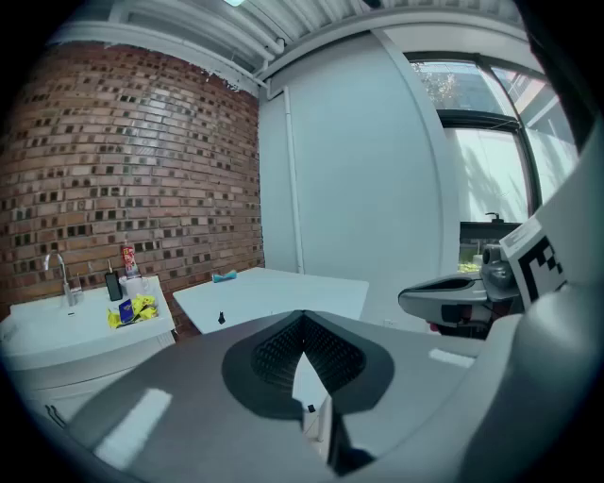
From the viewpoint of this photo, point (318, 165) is 91.6 cm away.
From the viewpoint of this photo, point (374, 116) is 66.9 cm away.
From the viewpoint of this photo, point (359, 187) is 79.7 cm away.
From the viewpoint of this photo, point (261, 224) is 127.0 cm away.
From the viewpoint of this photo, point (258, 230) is 123.6 cm away.
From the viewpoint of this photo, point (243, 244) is 110.6 cm away.
